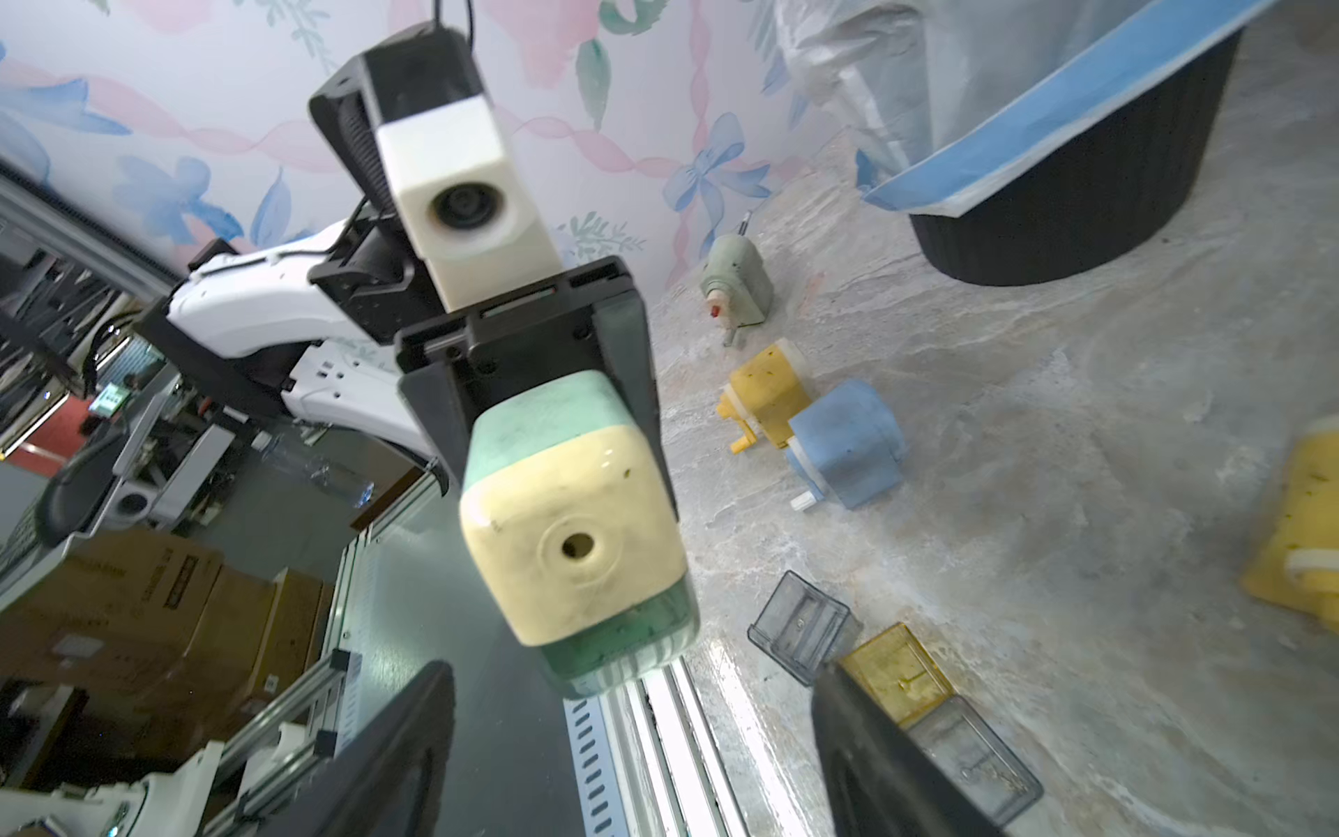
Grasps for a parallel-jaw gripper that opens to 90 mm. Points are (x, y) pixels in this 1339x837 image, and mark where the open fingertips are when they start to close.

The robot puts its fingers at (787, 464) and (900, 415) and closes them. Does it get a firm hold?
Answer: Yes

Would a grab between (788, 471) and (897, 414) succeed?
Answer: Yes

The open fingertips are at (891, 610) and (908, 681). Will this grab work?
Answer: Yes

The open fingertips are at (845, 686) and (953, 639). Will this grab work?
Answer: Yes

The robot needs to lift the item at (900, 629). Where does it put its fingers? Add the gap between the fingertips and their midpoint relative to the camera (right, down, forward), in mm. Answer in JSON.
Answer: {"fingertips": [[838, 648], [967, 653]], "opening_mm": 78, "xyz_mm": [173, 145, 313]}

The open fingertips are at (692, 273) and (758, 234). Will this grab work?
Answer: No

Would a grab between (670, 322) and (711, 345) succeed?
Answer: No

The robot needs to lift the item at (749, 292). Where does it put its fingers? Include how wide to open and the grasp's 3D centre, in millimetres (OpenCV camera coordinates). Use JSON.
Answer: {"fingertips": [[698, 303], [769, 260]], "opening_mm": 90, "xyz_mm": [105, -145, 536]}

